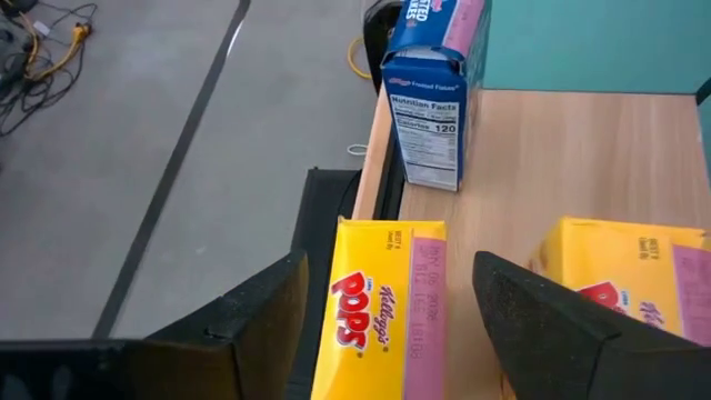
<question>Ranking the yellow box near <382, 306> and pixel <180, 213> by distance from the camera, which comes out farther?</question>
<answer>Comparing how far the yellow box near <382, 306> and pixel <180, 213> are from the camera, the farther is pixel <180, 213>.</answer>
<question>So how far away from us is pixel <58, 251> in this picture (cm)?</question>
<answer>From where the picture was taken, pixel <58, 251> is about 148.3 cm away.</answer>
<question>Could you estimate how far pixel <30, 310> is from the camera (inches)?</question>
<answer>The range from the camera to pixel <30, 310> is 54.8 in.</answer>
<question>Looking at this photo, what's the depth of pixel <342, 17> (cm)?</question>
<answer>From the viewpoint of this photo, pixel <342, 17> is 170.9 cm away.</answer>
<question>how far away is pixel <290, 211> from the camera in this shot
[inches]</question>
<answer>Pixel <290, 211> lies at roughly 52.2 in from the camera.</answer>
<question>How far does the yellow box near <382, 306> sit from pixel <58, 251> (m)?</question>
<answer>The estimated distance from the yellow box near <382, 306> to pixel <58, 251> is 1.864 m.</answer>
